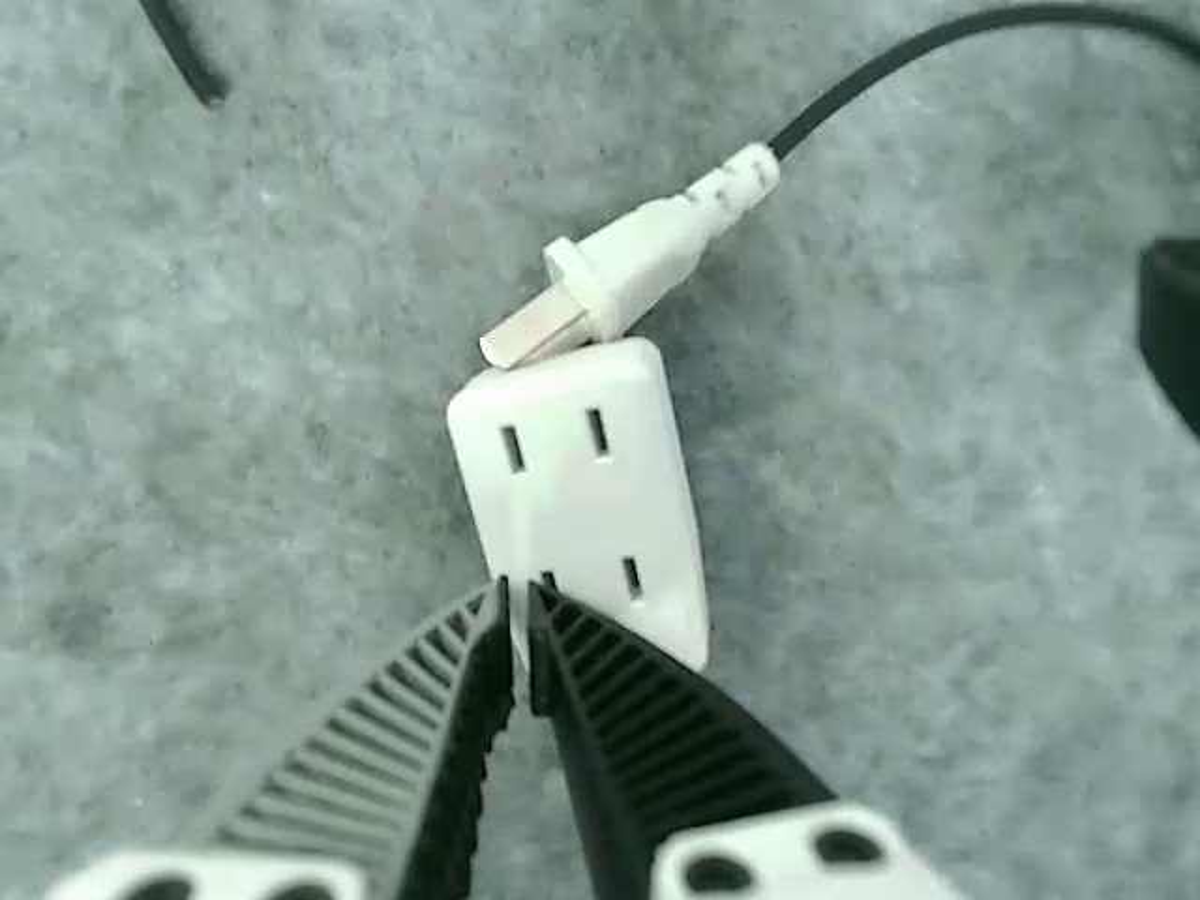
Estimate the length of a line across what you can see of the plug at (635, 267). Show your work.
True size ≈ 1.3 cm
Opposite edges: (613, 222), (653, 304)
Apparent size = √((653 - 613)² + (304 - 222)²) = 91 px
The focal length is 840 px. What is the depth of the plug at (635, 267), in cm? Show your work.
Depth = focal length × true size / apparent size = 840 × 1.3 / 91 = 12.0 cm
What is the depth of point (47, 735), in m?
0.127
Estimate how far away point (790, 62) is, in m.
0.146
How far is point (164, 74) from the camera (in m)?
0.127
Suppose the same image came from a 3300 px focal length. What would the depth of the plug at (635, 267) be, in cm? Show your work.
Depth = focal length × true size / apparent size = 3300 × 1.3 / 91 = 47.1 cm
